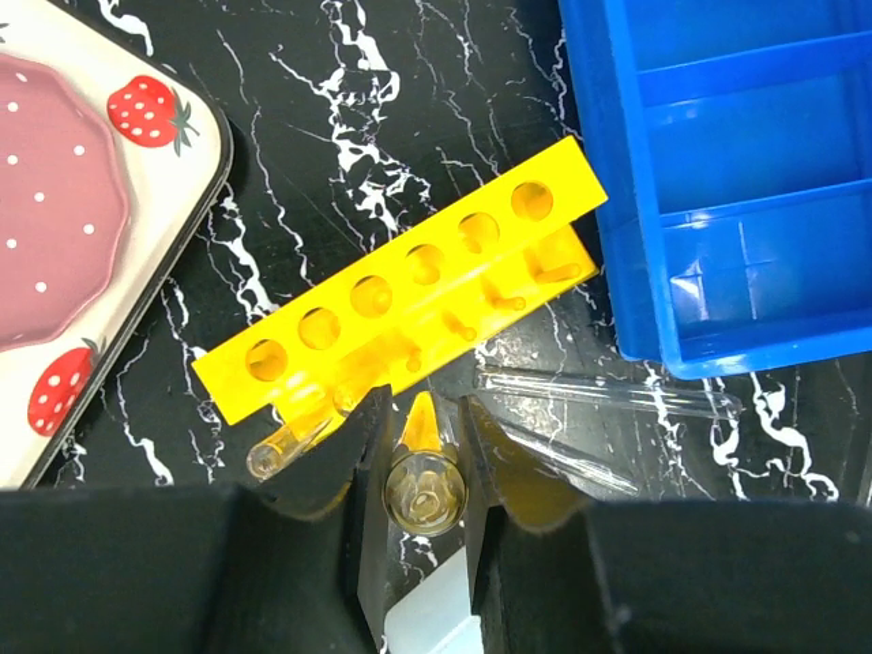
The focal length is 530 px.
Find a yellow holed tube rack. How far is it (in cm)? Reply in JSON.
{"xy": [443, 286], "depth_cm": 27.2}
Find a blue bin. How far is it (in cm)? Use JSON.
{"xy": [725, 109], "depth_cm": 35.6}
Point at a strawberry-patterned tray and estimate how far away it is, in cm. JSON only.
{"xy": [116, 153], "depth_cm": 34.0}
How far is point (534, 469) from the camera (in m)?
0.088
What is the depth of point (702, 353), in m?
0.296
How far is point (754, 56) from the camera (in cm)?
30.4
